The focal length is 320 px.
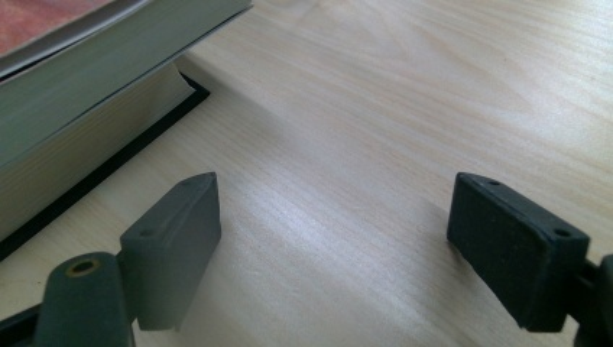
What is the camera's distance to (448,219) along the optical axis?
10.3cm

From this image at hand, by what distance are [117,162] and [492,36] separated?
17.6 cm

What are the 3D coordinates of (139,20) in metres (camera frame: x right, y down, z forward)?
(-0.041, -0.037, 0.077)

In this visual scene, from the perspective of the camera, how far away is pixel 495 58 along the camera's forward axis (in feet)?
0.474

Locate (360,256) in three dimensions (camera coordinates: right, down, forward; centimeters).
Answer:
(1.8, 2.7, 10.1)

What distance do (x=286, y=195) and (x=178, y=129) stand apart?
0.175 ft

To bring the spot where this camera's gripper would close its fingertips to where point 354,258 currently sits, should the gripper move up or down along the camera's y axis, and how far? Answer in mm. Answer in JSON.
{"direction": "down", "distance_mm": 21}

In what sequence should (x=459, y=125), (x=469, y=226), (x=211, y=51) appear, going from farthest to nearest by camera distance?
(x=211, y=51) → (x=459, y=125) → (x=469, y=226)

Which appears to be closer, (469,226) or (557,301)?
(557,301)

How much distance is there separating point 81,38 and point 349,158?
86mm

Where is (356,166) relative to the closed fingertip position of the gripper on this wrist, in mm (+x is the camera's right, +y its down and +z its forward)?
(10, -9, 5)

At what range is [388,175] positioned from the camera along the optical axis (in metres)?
0.115

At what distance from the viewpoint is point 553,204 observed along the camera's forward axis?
0.357 feet

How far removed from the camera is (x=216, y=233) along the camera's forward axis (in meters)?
0.100

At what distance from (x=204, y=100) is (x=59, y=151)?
0.055 meters

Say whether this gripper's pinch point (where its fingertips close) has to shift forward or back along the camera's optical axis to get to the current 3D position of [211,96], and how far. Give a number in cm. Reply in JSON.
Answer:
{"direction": "forward", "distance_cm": 2.2}

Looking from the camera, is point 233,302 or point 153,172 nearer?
point 233,302

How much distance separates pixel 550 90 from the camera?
0.135 metres

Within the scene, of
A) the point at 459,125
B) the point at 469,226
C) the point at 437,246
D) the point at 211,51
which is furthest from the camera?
the point at 211,51

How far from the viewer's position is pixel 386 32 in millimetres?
154

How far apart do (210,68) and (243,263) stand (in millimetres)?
91

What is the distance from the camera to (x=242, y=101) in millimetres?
133

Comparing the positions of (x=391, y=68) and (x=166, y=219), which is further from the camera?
(x=391, y=68)

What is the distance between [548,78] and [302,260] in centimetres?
13.5

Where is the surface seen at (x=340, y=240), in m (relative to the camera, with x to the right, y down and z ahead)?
(0.011, 0.022, 0.103)

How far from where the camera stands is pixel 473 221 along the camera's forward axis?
0.080 metres

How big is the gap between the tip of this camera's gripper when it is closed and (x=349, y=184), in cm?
0.7
